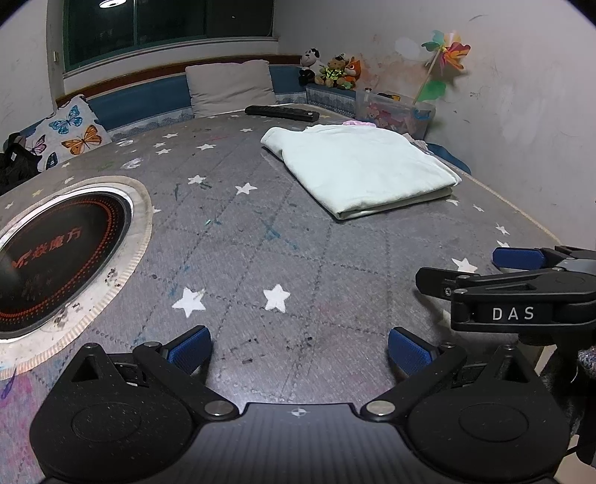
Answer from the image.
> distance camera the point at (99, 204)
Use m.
0.278 metres
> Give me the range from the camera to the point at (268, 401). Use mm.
134 millimetres
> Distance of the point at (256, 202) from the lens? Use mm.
273 millimetres
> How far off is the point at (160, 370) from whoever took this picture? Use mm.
76 millimetres
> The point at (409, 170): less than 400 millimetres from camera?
Yes
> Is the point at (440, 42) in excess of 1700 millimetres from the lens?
No
